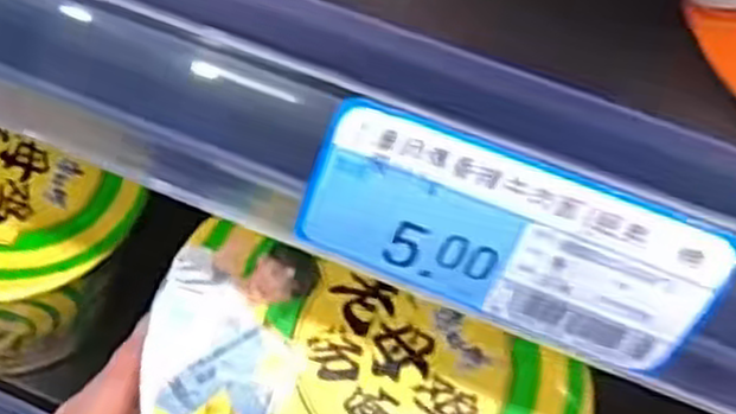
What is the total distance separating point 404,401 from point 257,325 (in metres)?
0.05

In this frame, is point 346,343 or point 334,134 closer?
point 334,134

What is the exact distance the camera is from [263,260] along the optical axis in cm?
29.4

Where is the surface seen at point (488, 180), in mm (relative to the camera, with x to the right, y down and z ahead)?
(23, -5, 193)

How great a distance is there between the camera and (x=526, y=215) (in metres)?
0.19

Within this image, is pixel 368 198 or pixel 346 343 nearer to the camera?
pixel 368 198

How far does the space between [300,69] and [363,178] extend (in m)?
0.03

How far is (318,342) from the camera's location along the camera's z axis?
0.955ft

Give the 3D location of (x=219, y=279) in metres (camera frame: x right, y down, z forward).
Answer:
(-0.047, 0.023, 0.289)

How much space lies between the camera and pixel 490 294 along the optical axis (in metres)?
0.21

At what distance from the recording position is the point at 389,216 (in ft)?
0.65

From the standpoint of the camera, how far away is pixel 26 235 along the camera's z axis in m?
0.34

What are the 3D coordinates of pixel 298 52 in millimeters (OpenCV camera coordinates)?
(-16, -34, 205)

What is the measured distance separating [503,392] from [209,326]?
91mm

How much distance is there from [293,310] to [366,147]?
11.2 cm

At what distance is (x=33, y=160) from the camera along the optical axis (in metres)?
0.35

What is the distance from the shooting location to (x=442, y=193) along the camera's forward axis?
0.20 metres

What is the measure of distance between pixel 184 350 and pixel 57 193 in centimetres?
10.9

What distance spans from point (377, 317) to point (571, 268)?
10.7 cm

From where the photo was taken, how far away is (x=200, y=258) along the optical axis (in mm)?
289
